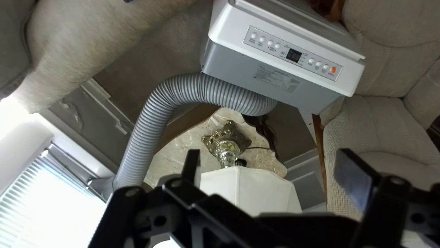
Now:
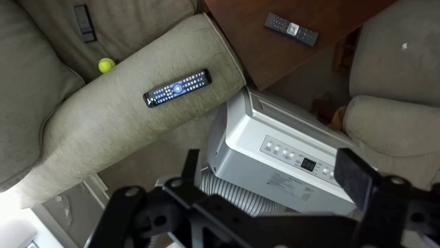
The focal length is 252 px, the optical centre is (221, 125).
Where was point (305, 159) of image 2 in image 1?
[290, 50]
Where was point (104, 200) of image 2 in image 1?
[109, 107]
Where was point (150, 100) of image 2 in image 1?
out of view
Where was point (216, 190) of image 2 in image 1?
[208, 89]
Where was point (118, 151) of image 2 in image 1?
[105, 53]
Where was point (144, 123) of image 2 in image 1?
[125, 21]
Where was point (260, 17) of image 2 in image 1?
out of view
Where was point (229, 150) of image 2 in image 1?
[214, 44]
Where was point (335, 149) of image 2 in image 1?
[324, 39]
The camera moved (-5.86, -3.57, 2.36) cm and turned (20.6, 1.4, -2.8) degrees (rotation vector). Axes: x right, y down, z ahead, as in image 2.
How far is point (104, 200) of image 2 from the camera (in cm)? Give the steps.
Same point in image 1: (109, 107)
Lens distortion: small
With the camera's turn undone = (109, 107) rotated by (-20.6, -1.4, 2.8) degrees = (96, 194)
Shift in x = 96 − 104 = -8 px, too small to triangulate
Estimated depth ≈ 159.0 cm
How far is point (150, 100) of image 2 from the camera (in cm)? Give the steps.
Same point in image 1: out of view, so can't triangulate
Estimated depth ≈ 75.3 cm
